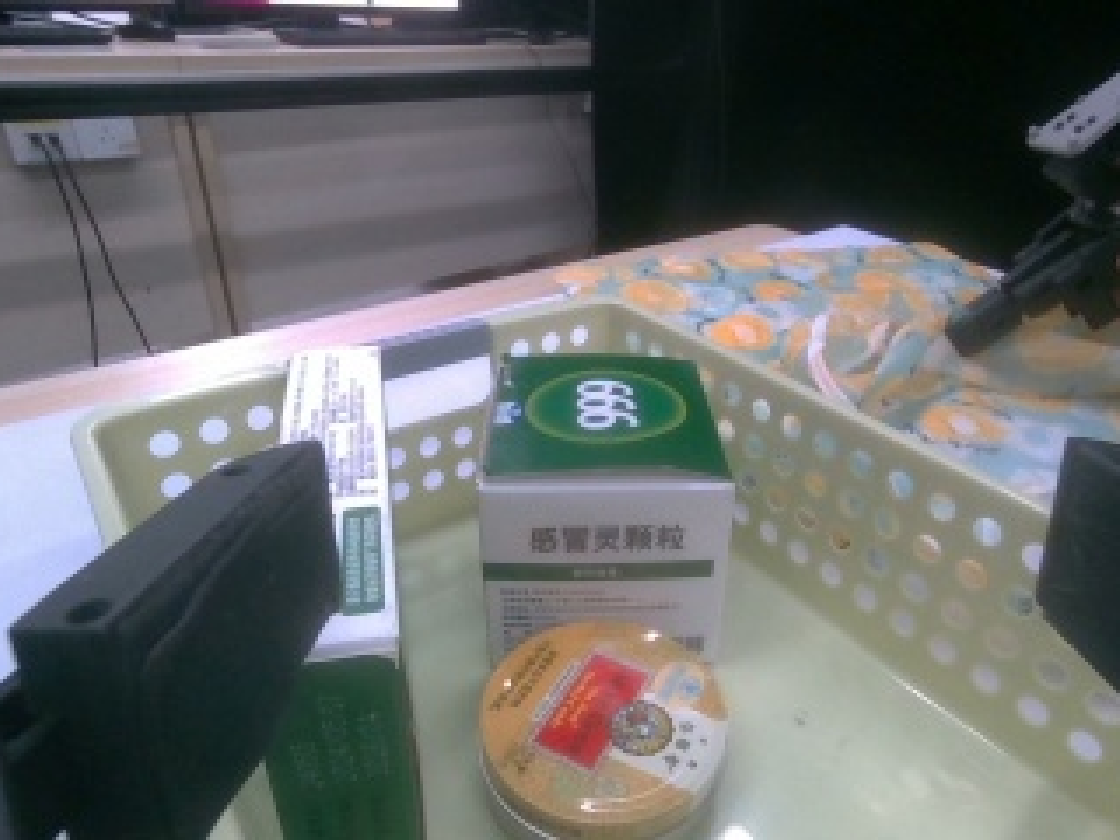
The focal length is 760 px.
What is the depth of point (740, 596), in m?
0.293
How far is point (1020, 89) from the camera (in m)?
0.936
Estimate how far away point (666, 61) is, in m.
1.445
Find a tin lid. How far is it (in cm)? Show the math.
Location: (603, 708)
Endpoints: (481, 731), (726, 731)
Apparent size = 726 - 481 = 245 px
True size ≈ 6.8 cm
Depth = focal length × true size / apparent size = 760 × 6.8 / 245 = 21.1 cm
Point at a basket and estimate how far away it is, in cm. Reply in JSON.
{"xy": [929, 726], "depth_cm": 24.4}
